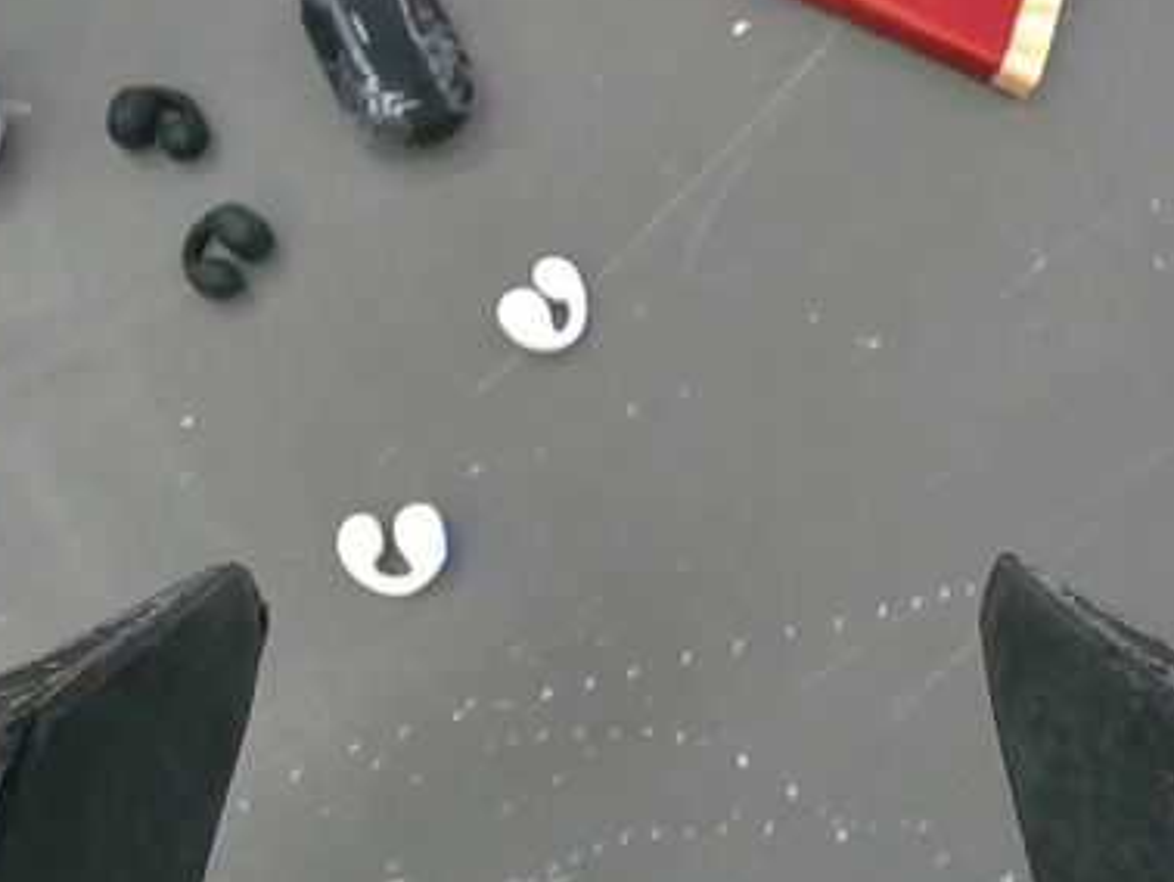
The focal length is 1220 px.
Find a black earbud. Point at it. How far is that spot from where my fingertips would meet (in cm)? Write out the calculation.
Where the fingertips would meet: pixel (621, 598), depth ≈ 14.9 cm
Black earbud: pixel (144, 113), depth ≈ 34.1 cm
Ahead = object depth − fingertip depth = 34.1 − 14.9 = 19.2 cm
Right of the fingertips ≈ -13.9 cm
Down from the fingertips ≈ -11.0 cm
Distance = √(ahead² + right² + down²) = √(19.2² + (-13.9)² + (-11.0)²) = 26.1 cm
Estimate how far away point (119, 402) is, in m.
0.328
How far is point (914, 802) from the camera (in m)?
0.335
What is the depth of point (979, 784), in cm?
33.9
